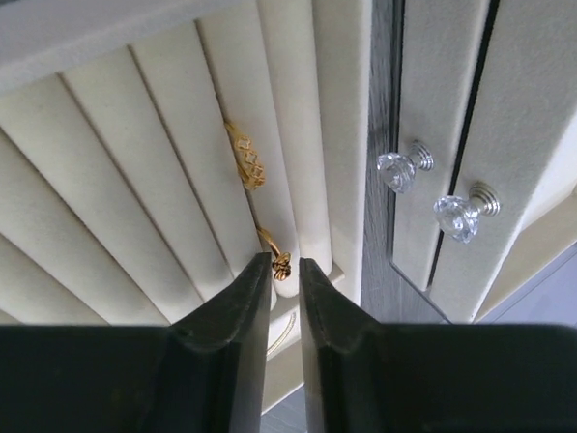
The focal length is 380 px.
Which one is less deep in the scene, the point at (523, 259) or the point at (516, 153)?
The point at (516, 153)
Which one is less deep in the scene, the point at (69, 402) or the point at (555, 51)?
The point at (69, 402)
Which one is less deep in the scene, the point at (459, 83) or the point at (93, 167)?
The point at (93, 167)
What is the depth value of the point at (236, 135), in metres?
0.10 m
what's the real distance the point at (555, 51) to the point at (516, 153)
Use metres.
0.03 m
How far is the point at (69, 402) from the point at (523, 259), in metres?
0.26 m
